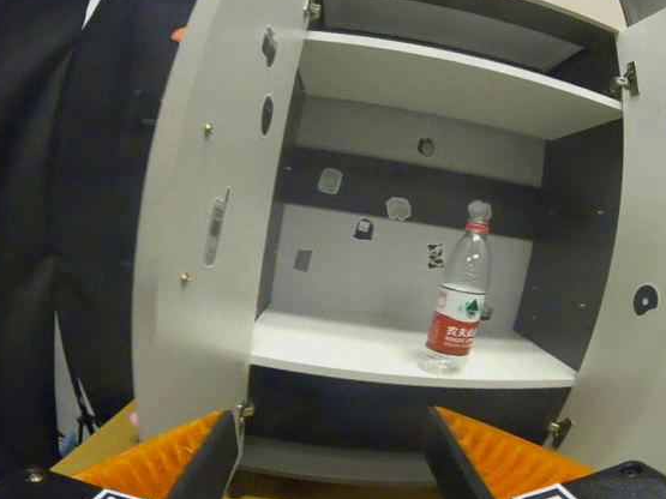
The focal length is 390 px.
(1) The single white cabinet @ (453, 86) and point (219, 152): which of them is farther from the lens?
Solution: My answer is the single white cabinet @ (453, 86).
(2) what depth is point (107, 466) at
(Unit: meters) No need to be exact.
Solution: That's 0.09 m.
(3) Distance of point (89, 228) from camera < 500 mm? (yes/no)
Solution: No
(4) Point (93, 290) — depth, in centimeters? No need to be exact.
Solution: 93 cm or so.
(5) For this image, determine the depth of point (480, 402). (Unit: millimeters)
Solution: Depth: 659 mm.
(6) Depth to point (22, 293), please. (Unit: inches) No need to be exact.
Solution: That's 29 in.
